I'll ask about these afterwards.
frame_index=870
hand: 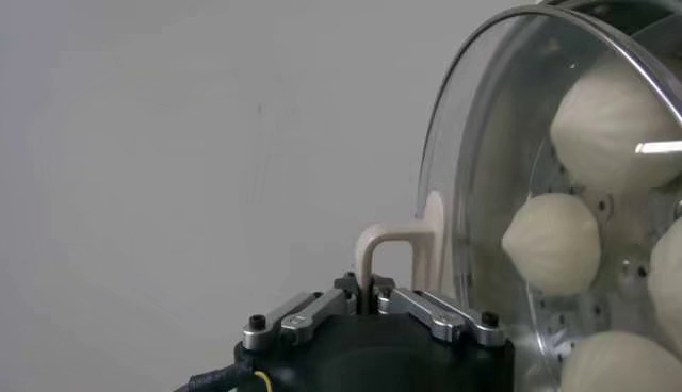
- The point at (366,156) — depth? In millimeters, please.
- 507 millimeters
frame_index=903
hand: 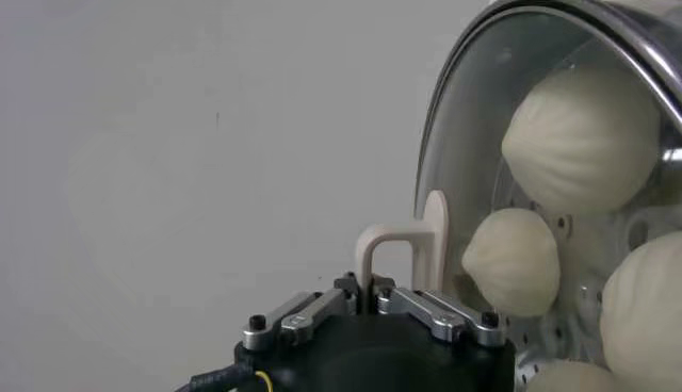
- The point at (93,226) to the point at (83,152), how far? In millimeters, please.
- 102 millimeters
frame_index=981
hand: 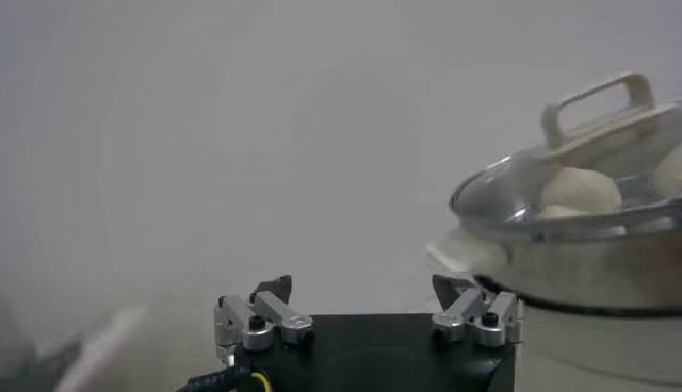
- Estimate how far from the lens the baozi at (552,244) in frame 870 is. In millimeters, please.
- 251 millimeters
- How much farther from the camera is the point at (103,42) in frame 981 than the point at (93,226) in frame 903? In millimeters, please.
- 77 millimeters
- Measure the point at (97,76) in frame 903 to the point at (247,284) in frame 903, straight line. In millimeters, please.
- 349 millimeters
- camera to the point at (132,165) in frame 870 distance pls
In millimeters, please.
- 517 millimeters
